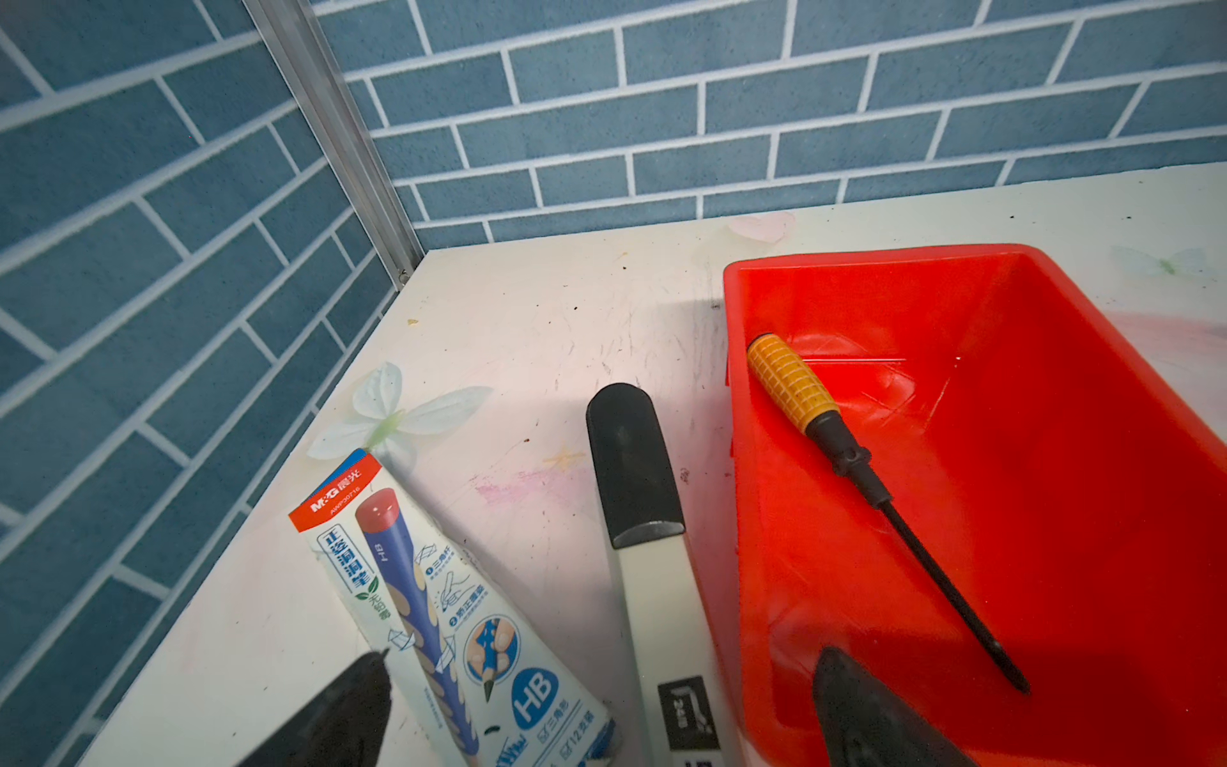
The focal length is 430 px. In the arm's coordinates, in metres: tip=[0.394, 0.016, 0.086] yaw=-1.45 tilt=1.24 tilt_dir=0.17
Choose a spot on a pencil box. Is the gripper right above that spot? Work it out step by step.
Pencil box: at (425, 583)
Spot straight below the gripper: (629, 734)
Error right in the image ≈ -0.085 m
Error up in the image ≈ 0.053 m
Image right, in the arm's axes = (cos(yaw), sin(yaw)) = (cos(-1.45), sin(-1.45)) = (0.121, -0.993)
Image up, in the arm's axes = (-sin(yaw), cos(yaw)) = (0.993, 0.121)
Move = error right × image right + error up × image up = -0.085 × (0.121, -0.993) + 0.053 × (0.993, 0.121) = (0.042, 0.091) m
New position = tip + move = (0.394, 0.016) + (0.042, 0.091) = (0.436, 0.107) m
Length of the move = √(0.042² + 0.091²) = 0.100 m
Lined up (within 0.02 m)? 0.100 ≥ 0.02, so no
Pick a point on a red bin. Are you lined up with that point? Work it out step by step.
Red bin: at (1063, 465)
Spot straight below the gripper: (629, 734)
Error right in the image ≈ 0.176 m
Error up in the image ≈ 0.071 m
Image right, in the arm's axes = (cos(yaw), sin(yaw)) = (cos(-1.45), sin(-1.45)) = (0.121, -0.993)
Image up, in the arm's axes = (-sin(yaw), cos(yaw)) = (0.993, 0.121)
Move = error right × image right + error up × image up = 0.176 × (0.121, -0.993) + 0.071 × (0.993, 0.121) = (0.092, -0.166) m
New position = tip + move = (0.394, 0.016) + (0.092, -0.166) = (0.486, -0.150) m
Length of the move = √(0.092² + (-0.166)²) = 0.190 m
Lined up (within 0.02 m)? 0.190 ≥ 0.02, so no
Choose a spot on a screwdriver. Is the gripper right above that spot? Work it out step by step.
Screwdriver: at (857, 465)
Spot straight below the gripper: (629, 734)
Error right in the image ≈ 0.105 m
Error up in the image ≈ 0.082 m
Image right, in the arm's axes = (cos(yaw), sin(yaw)) = (cos(-1.45), sin(-1.45)) = (0.121, -0.993)
Image up, in the arm's axes = (-sin(yaw), cos(yaw)) = (0.993, 0.121)
Move = error right × image right + error up × image up = 0.105 × (0.121, -0.993) + 0.082 × (0.993, 0.121) = (0.094, -0.094) m
New position = tip + move = (0.394, 0.016) + (0.094, -0.094) = (0.488, -0.078) m
Length of the move = √(0.094² + (-0.094)²) = 0.133 m
Lined up (within 0.02 m)? 0.133 ≥ 0.02, so no
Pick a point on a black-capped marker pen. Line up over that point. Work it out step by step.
Black-capped marker pen: at (634, 457)
Spot straight below the gripper: (629, 734)
Error right in the image ≈ 0.011 m
Error up in the image ≈ 0.069 m
Image right, in the arm's axes = (cos(yaw), sin(yaw)) = (cos(-1.45), sin(-1.45)) = (0.121, -0.993)
Image up, in the arm's axes = (-sin(yaw), cos(yaw)) = (0.993, 0.121)
Move = error right × image right + error up × image up = 0.011 × (0.121, -0.993) + 0.069 × (0.993, 0.121) = (0.070, -0.003) m
New position = tip + move = (0.394, 0.016) + (0.070, -0.003) = (0.464, 0.013) m
Length of the move = √(0.070² + (-0.003)²) = 0.070 m
Lined up before moving (within 0.02 m)? 0.070 ≥ 0.02, so no
